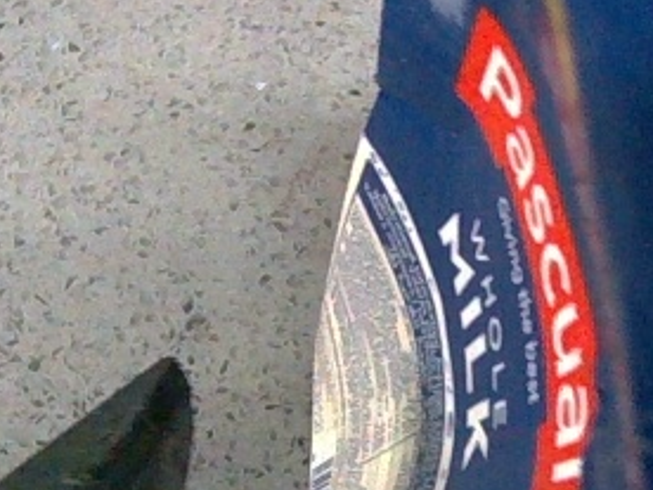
what depth is the surface at <225, 429> at
A. 12.9 cm
B. 22.1 cm
B.
Give me the depth of the surface at <313, 95>.
A. 46.6 cm
B. 25.7 cm
B.
Depth estimate for the surface at <427, 455>, please.
A. 7.5 cm
B. 11.5 cm
B.
Which is at a greater distance from the camera, the surface at <391, 131> or the surface at <150, 472>?
A. the surface at <391, 131>
B. the surface at <150, 472>
A.
